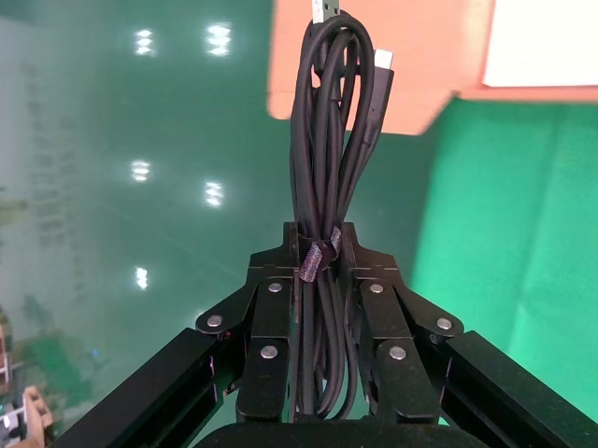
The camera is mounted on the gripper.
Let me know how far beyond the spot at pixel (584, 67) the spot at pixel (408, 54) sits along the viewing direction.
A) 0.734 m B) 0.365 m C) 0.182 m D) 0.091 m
D
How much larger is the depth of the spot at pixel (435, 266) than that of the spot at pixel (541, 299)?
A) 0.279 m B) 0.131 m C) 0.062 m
C
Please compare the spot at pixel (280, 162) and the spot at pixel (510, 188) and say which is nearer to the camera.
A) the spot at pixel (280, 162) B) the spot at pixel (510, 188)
B
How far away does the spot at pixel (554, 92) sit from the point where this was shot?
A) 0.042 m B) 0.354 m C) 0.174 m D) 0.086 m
B
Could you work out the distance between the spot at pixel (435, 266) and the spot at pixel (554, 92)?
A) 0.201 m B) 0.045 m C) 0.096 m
A
